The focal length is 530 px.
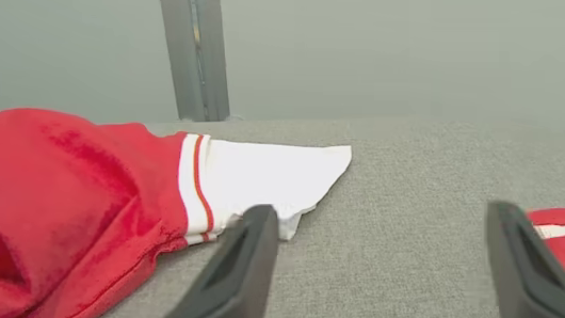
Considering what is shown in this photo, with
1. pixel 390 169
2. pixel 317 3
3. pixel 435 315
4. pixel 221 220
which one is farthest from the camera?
pixel 317 3

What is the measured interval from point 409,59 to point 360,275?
539 millimetres

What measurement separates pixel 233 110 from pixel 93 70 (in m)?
0.194

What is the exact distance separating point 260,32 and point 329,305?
0.541m

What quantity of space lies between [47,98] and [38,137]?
0.476 metres

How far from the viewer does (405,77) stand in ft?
2.532

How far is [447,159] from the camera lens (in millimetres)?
405

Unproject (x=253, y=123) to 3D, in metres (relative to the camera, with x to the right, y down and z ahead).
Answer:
(-0.026, -0.032, 0.484)

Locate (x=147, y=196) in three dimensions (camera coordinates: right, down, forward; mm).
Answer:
(-74, 21, 304)

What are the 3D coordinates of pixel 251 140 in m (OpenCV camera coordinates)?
(-0.026, -0.015, 0.450)

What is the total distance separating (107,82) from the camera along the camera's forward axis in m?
0.761

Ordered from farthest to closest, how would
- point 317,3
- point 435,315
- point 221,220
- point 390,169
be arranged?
point 317,3, point 390,169, point 221,220, point 435,315

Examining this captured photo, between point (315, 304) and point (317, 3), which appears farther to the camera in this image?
point (317, 3)

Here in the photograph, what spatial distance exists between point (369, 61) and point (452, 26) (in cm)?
13.0

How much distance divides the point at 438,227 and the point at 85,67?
1.919 feet

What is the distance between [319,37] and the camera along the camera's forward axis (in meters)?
0.744

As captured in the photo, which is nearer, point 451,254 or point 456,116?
point 451,254

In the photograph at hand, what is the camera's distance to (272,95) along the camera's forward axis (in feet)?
2.582

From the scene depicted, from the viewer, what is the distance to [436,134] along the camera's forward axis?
0.449 m

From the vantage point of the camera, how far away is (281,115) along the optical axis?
2.622 ft

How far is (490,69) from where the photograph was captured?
76.7 centimetres

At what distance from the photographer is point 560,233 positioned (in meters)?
0.272
